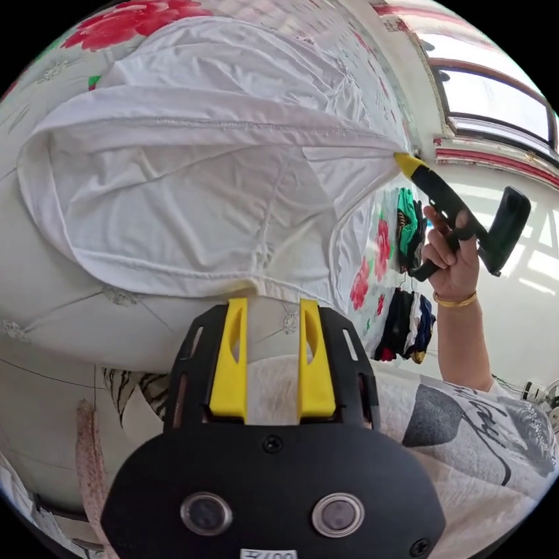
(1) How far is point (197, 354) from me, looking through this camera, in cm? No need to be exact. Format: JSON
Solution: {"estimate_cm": 8}
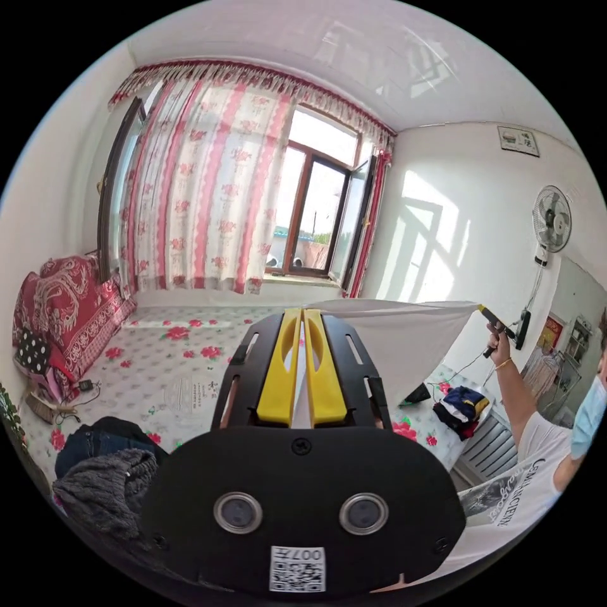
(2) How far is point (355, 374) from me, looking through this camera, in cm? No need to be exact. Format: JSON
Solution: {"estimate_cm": 8}
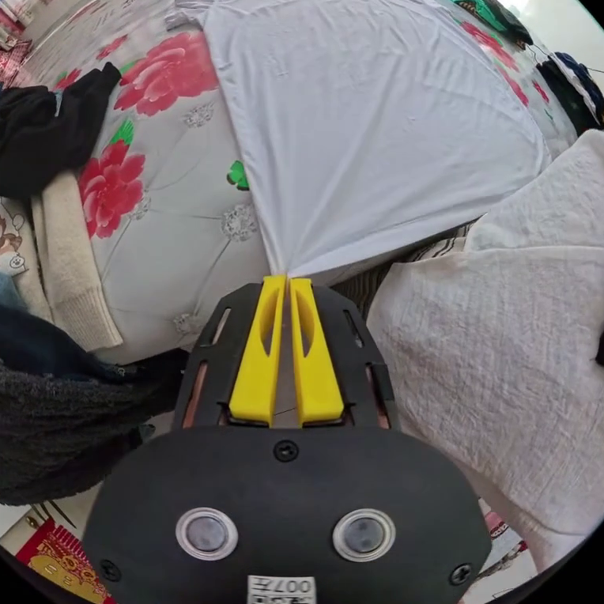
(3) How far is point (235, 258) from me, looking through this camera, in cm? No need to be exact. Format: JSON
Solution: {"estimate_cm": 16}
